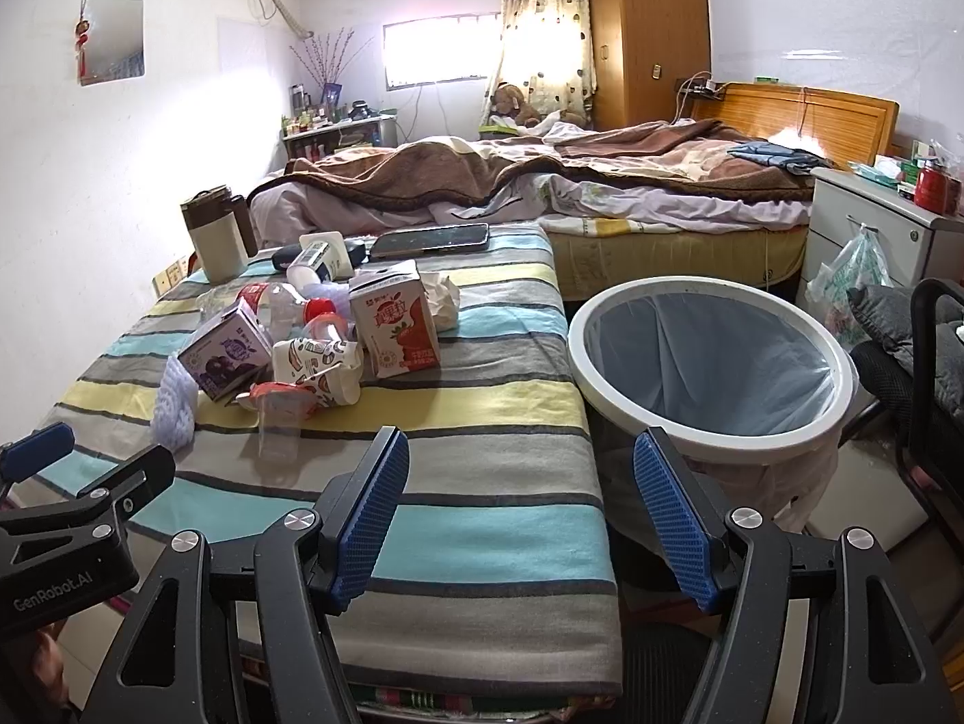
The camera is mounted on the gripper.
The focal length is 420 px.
The white-rimmed trash bin @ (750, 387) is the destination. Which way should the phone @ (442, 239) be pushed: left or right?

Right

Does the small box @ (389, 304) measure more than 2 cm in width?

Yes

If the white-rimmed trash bin @ (750, 387) marks the destination, how far should the small box @ (389, 304) travel left/right, up/down and forward/back as the camera sees it? Round it.

Right 32 cm, down 8 cm, forward 11 cm

